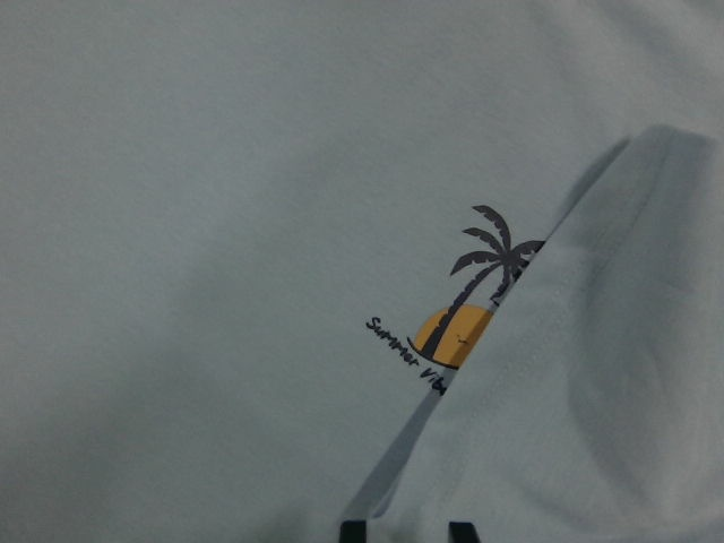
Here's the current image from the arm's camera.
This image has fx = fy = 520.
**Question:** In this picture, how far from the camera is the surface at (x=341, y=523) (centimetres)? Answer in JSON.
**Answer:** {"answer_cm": 18.0}

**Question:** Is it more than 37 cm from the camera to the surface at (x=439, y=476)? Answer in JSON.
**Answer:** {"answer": false}

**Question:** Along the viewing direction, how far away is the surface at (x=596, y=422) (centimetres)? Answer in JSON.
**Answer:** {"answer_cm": 18.1}

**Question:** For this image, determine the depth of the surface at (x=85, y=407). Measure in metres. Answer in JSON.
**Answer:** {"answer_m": 0.178}

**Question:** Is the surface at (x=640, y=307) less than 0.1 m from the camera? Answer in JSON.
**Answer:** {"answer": false}

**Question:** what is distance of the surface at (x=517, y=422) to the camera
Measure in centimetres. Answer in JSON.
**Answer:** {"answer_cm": 18.4}

